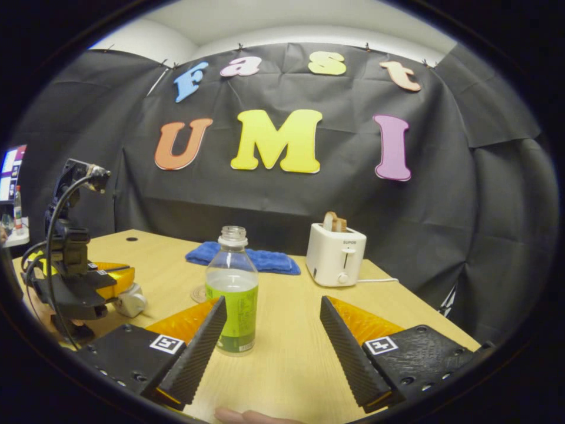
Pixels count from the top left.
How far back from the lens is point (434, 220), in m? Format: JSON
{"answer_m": 0.581}

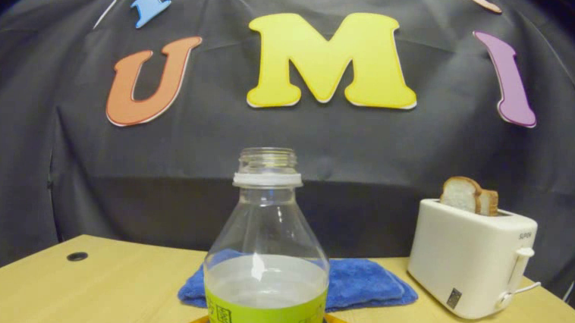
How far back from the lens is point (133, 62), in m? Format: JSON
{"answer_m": 0.632}

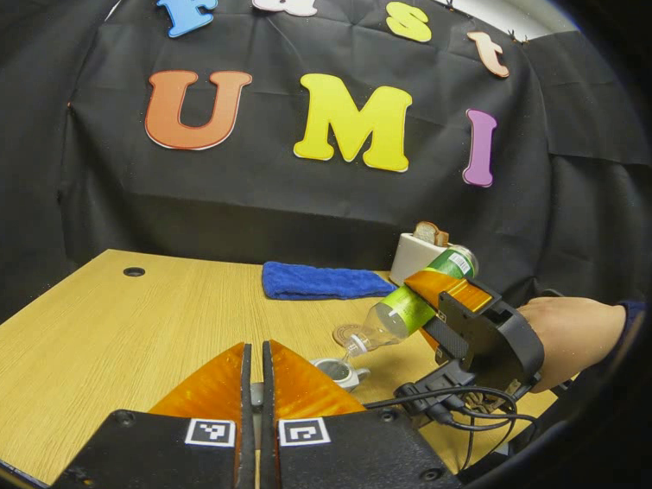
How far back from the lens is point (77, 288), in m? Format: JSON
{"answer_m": 0.366}

